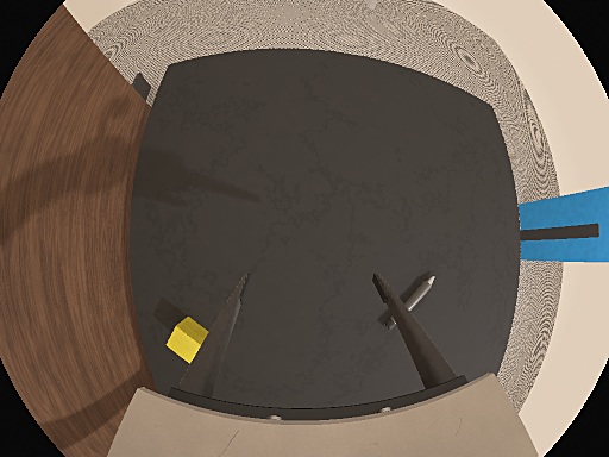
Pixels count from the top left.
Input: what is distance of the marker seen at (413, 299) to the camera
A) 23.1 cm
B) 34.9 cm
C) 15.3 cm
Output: A) 23.1 cm
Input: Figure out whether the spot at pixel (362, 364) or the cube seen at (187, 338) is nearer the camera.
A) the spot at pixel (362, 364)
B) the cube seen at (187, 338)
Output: B) the cube seen at (187, 338)
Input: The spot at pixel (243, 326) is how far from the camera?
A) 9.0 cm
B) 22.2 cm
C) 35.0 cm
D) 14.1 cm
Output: B) 22.2 cm
